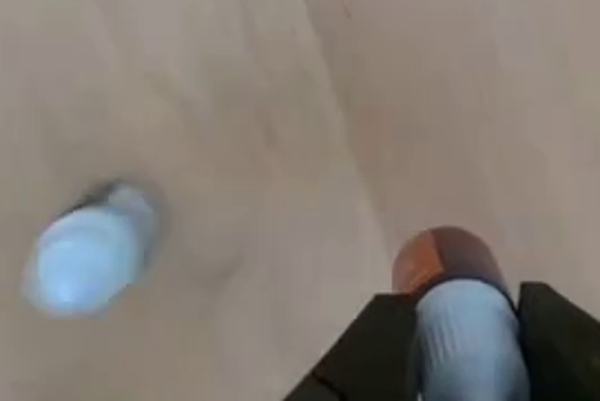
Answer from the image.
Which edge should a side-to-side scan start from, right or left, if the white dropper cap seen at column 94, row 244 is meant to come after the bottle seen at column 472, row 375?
Right.
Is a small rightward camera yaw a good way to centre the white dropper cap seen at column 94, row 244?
No.
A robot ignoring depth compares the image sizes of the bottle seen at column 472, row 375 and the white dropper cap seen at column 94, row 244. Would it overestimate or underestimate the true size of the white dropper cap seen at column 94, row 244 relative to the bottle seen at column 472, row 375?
Underestimate.
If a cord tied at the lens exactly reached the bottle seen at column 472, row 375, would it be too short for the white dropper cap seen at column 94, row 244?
Yes.
